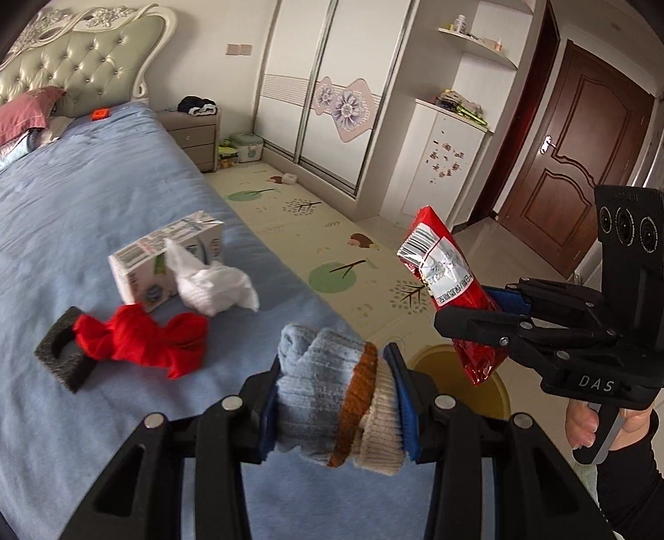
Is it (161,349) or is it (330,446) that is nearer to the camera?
(330,446)

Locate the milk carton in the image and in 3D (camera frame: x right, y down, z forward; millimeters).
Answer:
(142, 276), at (-151, 3, 178)

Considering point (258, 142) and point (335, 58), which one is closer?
point (335, 58)

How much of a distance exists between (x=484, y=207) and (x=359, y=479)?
228.5 centimetres

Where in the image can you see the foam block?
(57,347)

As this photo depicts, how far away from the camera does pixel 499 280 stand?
4.595ft

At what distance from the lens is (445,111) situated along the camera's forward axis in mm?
1083

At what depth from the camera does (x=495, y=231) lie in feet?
6.528

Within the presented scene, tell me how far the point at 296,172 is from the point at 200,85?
3.290 ft

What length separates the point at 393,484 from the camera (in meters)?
0.135

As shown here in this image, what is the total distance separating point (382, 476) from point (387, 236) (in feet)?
4.461

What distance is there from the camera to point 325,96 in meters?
1.351

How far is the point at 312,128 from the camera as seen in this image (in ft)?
4.962

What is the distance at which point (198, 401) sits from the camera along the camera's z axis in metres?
0.158

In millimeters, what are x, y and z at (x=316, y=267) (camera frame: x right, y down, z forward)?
(-63, -11, 1100)

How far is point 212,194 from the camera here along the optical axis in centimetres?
40.1

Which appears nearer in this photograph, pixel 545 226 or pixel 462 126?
pixel 462 126

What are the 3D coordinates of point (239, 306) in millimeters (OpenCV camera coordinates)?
(-84, 32, 233)
